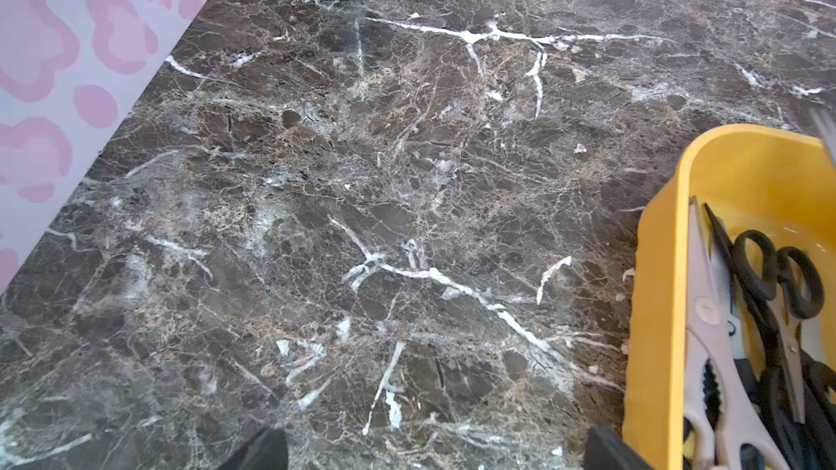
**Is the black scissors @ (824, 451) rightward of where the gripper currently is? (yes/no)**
yes

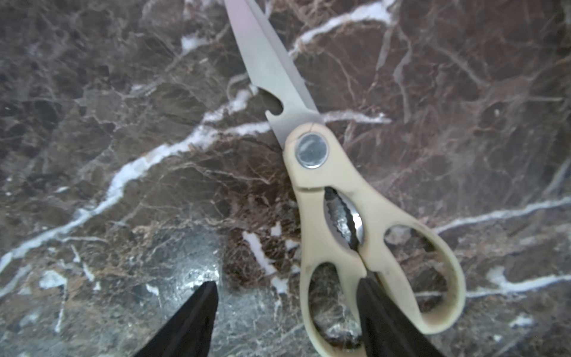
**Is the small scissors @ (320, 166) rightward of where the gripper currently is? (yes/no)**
yes

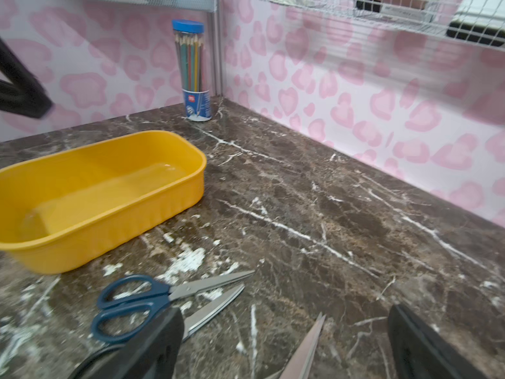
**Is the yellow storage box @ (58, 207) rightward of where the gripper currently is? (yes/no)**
no

